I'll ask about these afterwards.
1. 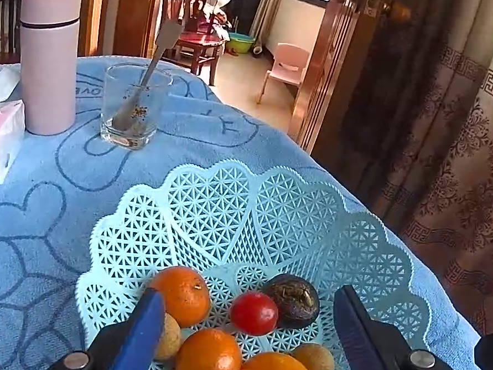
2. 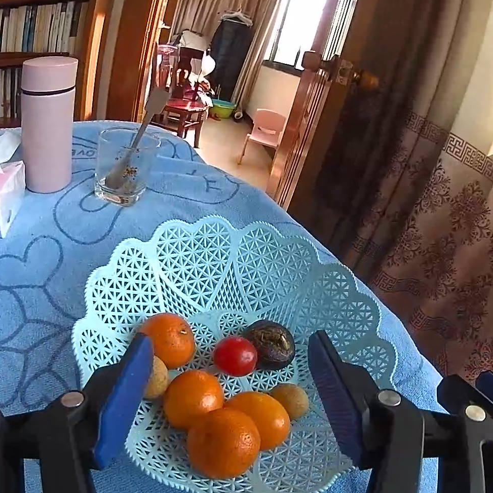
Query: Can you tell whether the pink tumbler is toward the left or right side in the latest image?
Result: Left
